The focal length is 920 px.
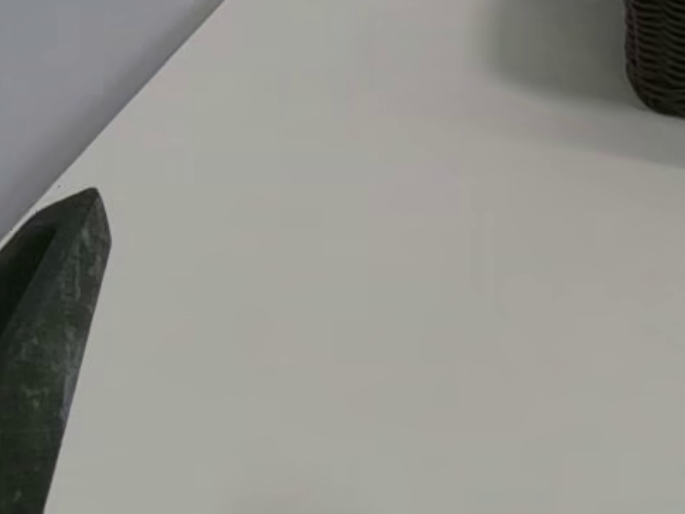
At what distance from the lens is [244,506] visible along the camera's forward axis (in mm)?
278

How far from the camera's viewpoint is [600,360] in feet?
1.082

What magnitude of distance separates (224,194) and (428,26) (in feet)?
0.701

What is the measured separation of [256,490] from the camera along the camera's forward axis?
28.3 centimetres

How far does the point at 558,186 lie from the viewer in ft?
1.380

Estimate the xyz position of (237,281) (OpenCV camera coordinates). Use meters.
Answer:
(-0.041, 0.009, 0.362)

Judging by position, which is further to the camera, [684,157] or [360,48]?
[360,48]

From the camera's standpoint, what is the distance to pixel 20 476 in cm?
9.0

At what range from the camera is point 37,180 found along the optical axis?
42.1 cm

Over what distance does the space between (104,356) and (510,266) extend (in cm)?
16.3

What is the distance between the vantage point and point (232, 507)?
0.910 feet

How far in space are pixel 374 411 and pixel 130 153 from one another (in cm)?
19.4

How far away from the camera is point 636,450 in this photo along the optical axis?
0.298 metres

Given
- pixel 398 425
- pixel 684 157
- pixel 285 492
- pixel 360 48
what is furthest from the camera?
pixel 360 48

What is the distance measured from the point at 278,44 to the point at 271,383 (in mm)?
267

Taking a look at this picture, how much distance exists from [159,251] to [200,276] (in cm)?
2.5

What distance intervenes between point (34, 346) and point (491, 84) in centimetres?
43.1

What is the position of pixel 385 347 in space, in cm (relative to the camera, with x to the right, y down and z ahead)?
(1.6, 3.3, 33.3)

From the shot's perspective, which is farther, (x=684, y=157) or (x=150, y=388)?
(x=684, y=157)

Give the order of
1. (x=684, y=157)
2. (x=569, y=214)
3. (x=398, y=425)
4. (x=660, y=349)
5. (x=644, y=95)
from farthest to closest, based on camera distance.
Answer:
(x=644, y=95) → (x=684, y=157) → (x=569, y=214) → (x=660, y=349) → (x=398, y=425)

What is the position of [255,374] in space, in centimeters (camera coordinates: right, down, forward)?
(-3.0, 4.1, 32.2)

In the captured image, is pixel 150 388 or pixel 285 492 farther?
pixel 150 388

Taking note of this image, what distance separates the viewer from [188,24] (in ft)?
1.814
